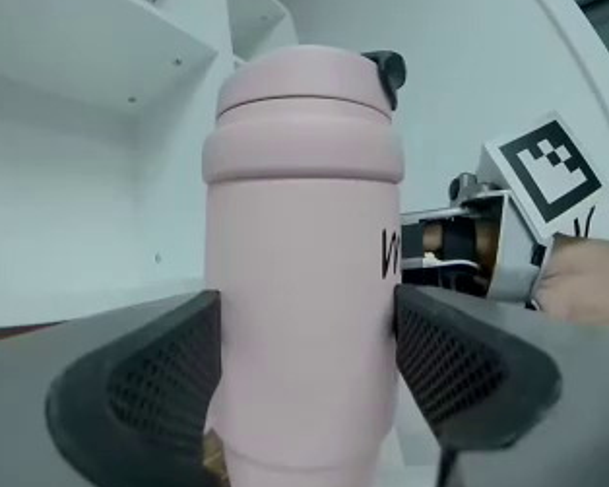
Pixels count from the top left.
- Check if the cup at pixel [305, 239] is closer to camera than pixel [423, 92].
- yep
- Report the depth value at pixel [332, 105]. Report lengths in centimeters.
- Close to 8.0 centimeters.
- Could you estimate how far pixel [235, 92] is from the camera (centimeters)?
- Approximately 8.5 centimeters.
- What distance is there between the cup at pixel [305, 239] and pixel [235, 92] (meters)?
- 0.053 meters or so.
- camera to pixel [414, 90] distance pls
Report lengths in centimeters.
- I'd say 78.1 centimeters.
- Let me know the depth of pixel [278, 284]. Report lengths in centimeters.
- It's about 8.8 centimeters away.
